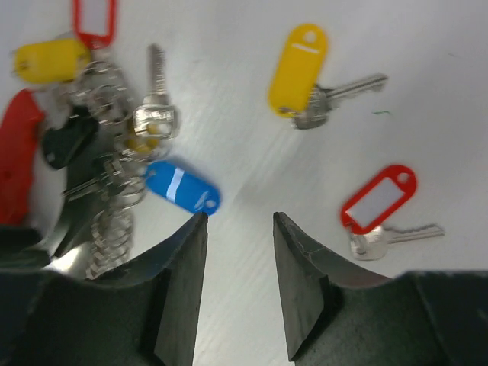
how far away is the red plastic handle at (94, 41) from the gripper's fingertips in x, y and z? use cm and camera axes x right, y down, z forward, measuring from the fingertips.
[-8.4, -9.8, 1.9]
